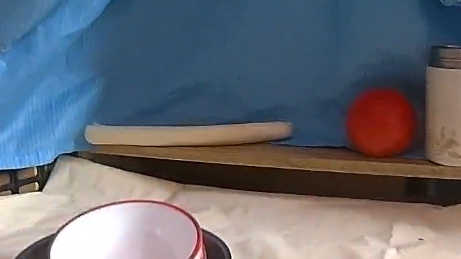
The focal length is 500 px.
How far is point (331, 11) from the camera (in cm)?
52.2
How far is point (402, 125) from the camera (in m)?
0.47
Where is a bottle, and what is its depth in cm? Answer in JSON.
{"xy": [459, 83], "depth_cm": 42.2}
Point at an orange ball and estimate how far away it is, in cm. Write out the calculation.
Position in the image: (381, 120)
Edge pixels: (346, 123), (417, 123)
Span in the image = 417 - 346 = 71 px
Actual span ≈ 7.1 cm
Depth = focal length * actual span / span in the image = 500 * 7.1 / 71 = 50.0 cm
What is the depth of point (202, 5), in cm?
57.7
